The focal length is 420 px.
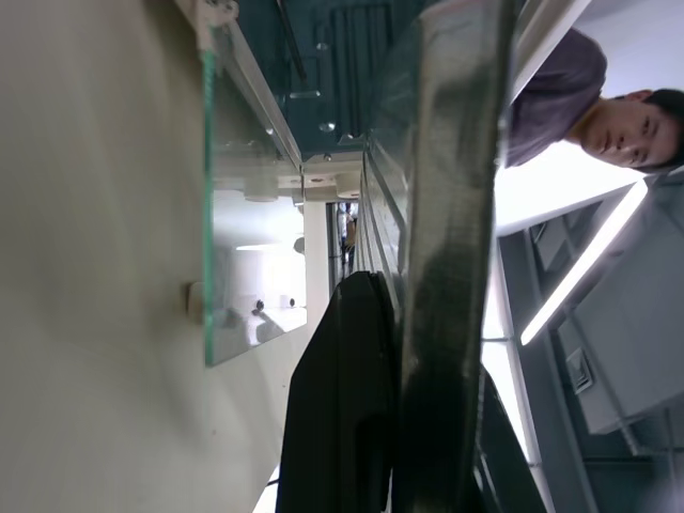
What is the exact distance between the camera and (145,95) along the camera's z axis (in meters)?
0.186

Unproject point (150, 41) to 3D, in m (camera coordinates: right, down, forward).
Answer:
(-0.087, -0.099, 0.189)

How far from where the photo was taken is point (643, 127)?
0.883m

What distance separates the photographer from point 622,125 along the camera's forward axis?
891 mm

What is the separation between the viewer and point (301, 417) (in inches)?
2.43

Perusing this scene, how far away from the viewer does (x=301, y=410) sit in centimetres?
6.2

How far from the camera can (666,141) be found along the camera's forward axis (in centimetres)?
88.2

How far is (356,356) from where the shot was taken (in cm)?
6.6

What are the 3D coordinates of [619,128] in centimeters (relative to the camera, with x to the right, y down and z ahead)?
(59.6, -27.9, 89.4)

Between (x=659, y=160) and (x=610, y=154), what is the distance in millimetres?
100

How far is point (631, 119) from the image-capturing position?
0.887 metres

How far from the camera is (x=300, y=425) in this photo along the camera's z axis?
0.200 ft

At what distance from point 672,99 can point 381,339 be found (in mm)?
1127

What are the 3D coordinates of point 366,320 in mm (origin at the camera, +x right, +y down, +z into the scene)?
(4, 11, 72)
